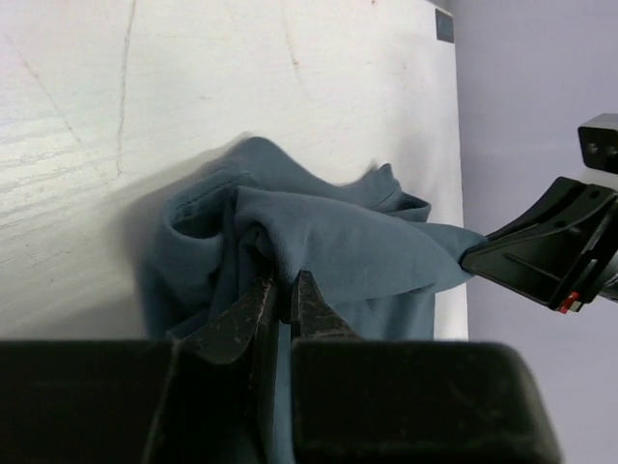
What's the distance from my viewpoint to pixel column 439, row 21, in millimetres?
466 mm.
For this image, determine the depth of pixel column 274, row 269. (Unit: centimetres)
13.7 cm.
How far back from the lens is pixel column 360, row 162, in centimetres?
27.5 cm.
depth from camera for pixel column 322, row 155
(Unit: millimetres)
227 mm.
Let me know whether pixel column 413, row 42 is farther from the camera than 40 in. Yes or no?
No.
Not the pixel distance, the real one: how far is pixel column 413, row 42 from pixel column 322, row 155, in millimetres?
229 mm.
